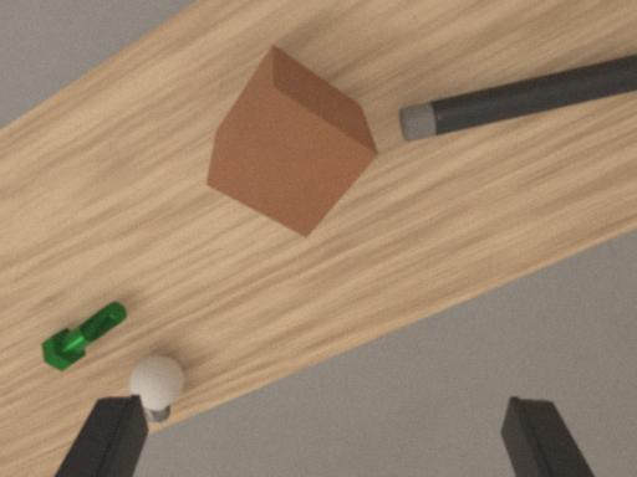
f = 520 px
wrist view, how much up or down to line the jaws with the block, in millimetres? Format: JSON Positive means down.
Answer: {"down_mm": -28}
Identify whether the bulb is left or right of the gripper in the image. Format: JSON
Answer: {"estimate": "left"}
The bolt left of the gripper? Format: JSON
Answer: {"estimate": true}
